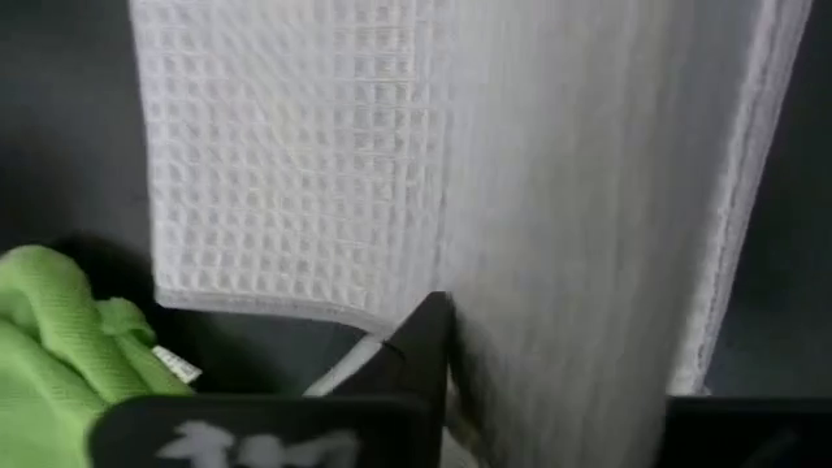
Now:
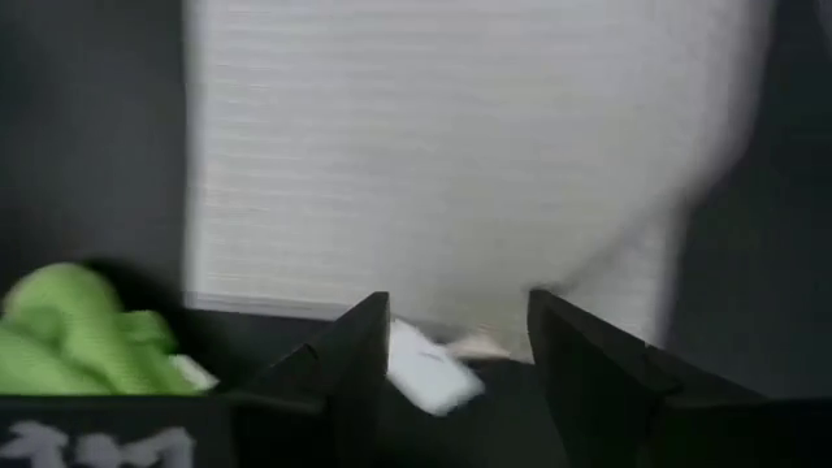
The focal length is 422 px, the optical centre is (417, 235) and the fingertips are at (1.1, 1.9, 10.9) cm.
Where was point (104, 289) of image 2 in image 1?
[73, 274]
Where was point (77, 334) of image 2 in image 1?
[46, 326]
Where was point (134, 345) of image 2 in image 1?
[108, 337]
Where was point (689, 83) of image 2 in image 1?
out of view
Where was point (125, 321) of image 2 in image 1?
[96, 311]
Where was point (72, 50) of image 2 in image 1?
out of view
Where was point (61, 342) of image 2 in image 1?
[39, 333]
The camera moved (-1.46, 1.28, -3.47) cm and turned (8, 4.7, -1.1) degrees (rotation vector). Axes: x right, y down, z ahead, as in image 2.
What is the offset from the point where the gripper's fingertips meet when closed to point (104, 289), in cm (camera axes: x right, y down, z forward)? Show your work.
Same point in image 1: (73, 274)
Lens distortion: small
Corrected for the turn = (73, 274) rotated by (-8, -4.7, 1.1) degrees = (1, 332)
Disparity in x = 1 - 104 = -103 px
Pixels from centre = 1 - 417 = -416 px
Depth = (focal length × move right - pixels from centre × move ahead) / disparity = (422 × (-1.46) - (-416) × (-3.47)) / (-103) = (-616.12 - 1443.52) / (-103) = -2059.64 / (-103) = 20.0 cm
Right of the camera ≈ -15.0 cm
Down from the camera ≈ 2.6 cm
Offset = (right, down, depth) - fingertips = (-15.0, 2.6, 20.0) - (1.1, 1.9, 10.9) = (-16.1, 0.7, 9.1) cm
Is that point where the fingertips would close? no
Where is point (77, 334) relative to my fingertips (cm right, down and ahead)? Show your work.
Same point in image 1: (46, 326)
Lens distortion: small
Corrected for the turn = (46, 326) rotated by (-8, -4.7, 1.1) degrees = (-41, 392)
Disparity in x = -41 - 77 = -118 px
Pixels from centre = -41 - 417 = -458 px
Depth = (focal length × move right - pixels from centre × move ahead) / disparity = (422 × (-1.46) - (-458) × (-3.47)) / (-118) = (-616.12 - 1589.26) / (-118) = -2205.38 / (-118) = 18.7 cm
Right of the camera ≈ -15.3 cm
Down from the camera ≈ 4.5 cm
Offset = (right, down, depth) - fingertips = (-15.3, 4.5, 18.7) - (1.1, 1.9, 10.9) = (-16.4, 2.6, 7.8) cm
Is that point where the fingertips would close? no
